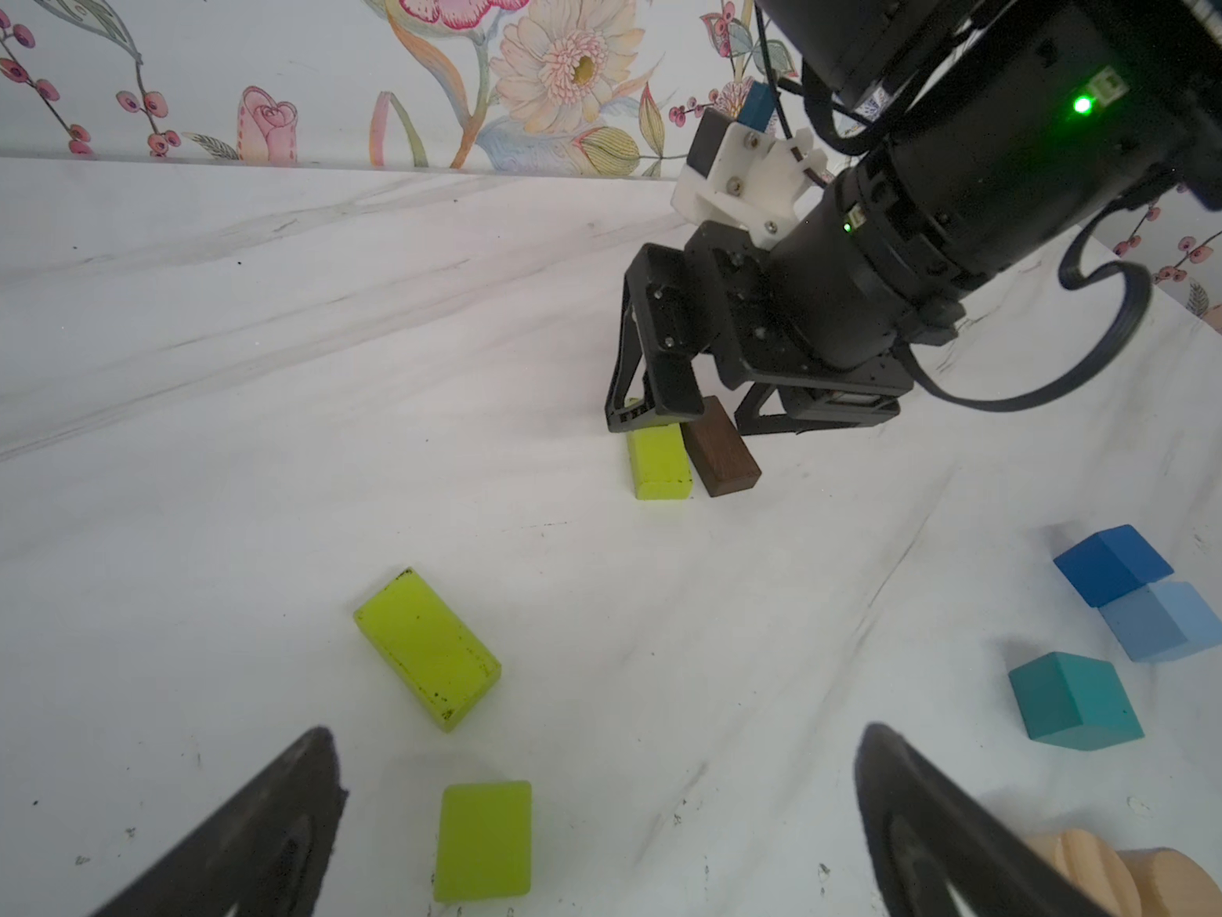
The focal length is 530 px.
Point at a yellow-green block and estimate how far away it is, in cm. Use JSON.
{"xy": [421, 638], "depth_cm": 22.2}
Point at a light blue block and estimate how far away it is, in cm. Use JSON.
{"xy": [1163, 621], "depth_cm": 27.0}
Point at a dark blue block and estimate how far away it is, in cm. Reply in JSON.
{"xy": [1111, 563], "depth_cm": 29.0}
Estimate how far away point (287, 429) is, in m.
0.29
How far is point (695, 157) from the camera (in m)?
0.26
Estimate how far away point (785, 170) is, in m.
0.26
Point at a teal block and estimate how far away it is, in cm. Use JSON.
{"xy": [1069, 694], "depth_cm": 23.5}
